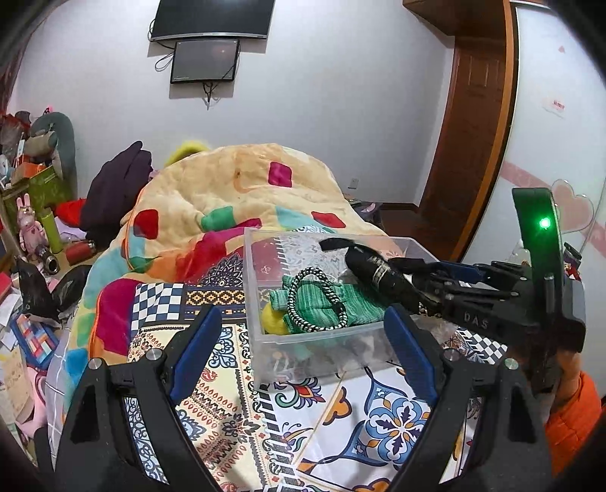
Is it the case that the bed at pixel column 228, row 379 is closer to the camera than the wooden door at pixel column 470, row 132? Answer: Yep.
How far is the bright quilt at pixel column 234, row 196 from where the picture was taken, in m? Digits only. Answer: 0.66
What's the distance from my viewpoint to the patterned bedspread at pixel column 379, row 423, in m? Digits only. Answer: 0.15
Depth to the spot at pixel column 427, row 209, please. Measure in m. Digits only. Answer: 2.09
